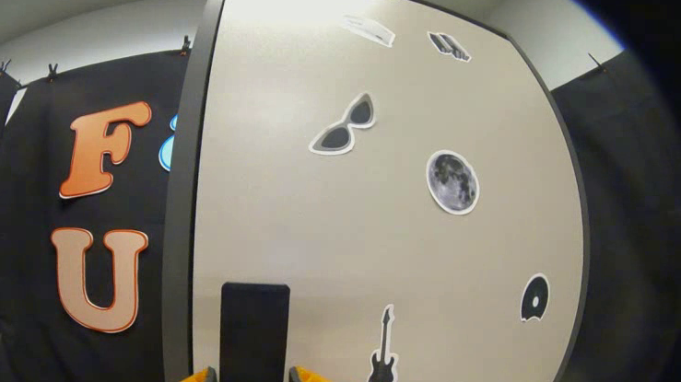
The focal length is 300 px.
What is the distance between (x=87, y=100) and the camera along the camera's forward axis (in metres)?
0.693

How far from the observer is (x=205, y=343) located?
133 millimetres

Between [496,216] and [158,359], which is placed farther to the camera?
[158,359]

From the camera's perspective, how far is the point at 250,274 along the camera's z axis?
0.150 m

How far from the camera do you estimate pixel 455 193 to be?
0.198 metres

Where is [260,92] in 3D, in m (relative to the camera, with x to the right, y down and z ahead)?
(-0.047, -0.075, 0.184)

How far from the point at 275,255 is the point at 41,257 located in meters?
0.855

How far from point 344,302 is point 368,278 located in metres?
0.021

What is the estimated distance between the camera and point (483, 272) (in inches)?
7.45

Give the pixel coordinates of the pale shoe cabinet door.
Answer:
[385,270]

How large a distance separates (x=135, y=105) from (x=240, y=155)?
813mm

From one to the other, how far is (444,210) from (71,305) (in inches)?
34.33

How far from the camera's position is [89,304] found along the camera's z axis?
516mm

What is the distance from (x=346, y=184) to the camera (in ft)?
0.589

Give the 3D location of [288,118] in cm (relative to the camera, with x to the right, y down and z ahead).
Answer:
(-2.9, -5.3, 18.3)

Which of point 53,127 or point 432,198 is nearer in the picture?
point 432,198

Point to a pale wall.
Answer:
(99, 30)

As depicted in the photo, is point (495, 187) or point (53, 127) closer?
point (495, 187)

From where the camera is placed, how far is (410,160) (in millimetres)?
196
